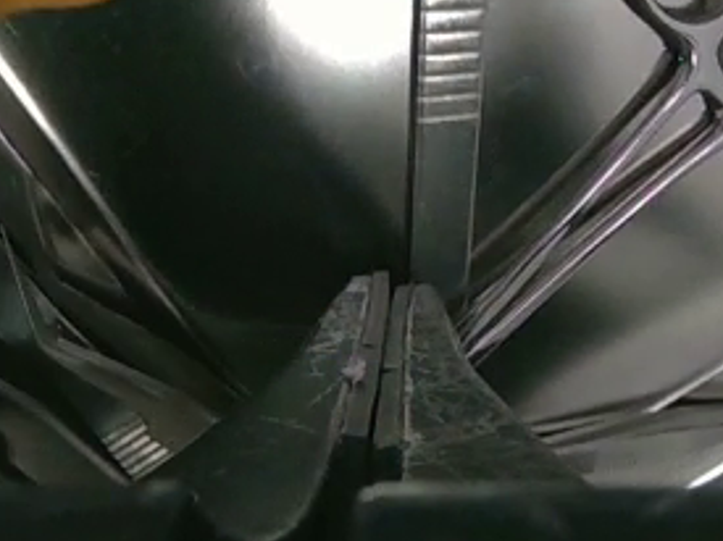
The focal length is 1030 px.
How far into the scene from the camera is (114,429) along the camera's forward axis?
0.484 ft

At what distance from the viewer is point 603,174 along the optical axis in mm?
151

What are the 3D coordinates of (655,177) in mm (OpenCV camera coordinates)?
(45, -14, 154)

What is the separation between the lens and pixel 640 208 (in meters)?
0.156

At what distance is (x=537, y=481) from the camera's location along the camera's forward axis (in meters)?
0.079

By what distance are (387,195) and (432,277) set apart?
0.049 ft

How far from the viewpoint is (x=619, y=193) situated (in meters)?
0.155

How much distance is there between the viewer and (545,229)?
15.3cm

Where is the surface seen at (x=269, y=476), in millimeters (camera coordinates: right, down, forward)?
(-7, 16, 80)

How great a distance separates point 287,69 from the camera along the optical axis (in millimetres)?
131

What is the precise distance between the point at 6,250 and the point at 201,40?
0.119ft

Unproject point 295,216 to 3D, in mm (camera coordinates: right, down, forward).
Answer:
(-9, -8, 143)

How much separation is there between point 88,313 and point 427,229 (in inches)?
1.86

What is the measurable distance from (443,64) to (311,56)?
1.8cm

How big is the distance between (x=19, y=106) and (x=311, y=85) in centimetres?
3.6

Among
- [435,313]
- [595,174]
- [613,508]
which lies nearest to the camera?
[613,508]

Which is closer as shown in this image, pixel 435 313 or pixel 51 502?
pixel 51 502

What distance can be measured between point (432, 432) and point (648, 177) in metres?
0.080

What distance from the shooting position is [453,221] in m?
0.147

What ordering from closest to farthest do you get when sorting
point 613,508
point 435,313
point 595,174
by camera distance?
point 613,508
point 435,313
point 595,174

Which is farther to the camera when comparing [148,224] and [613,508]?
[148,224]

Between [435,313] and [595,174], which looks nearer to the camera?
[435,313]

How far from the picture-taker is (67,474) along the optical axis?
14.9 centimetres
